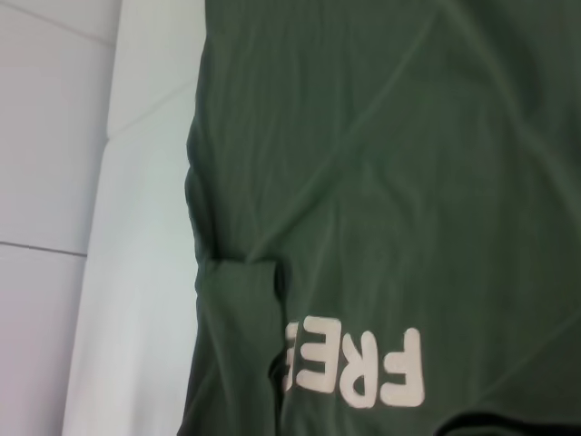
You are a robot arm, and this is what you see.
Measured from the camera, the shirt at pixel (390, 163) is 388 mm away.
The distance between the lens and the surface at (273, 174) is 510 mm.
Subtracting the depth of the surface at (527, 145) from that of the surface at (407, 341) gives 45 mm.
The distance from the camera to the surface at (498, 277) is 301 mm.
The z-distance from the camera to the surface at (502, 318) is 295 mm.
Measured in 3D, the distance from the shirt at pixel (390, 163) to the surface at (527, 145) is 106 mm.
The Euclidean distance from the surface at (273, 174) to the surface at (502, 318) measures 269 mm.
